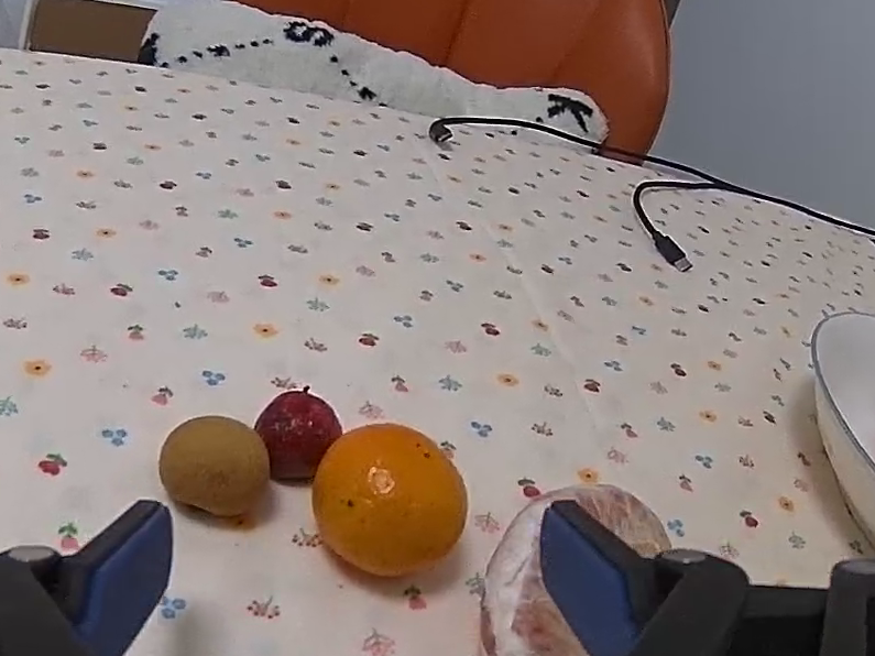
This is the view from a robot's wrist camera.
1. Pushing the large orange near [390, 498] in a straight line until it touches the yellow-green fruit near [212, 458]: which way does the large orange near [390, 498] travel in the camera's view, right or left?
left
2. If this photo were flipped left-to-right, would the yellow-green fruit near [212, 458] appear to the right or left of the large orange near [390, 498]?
right
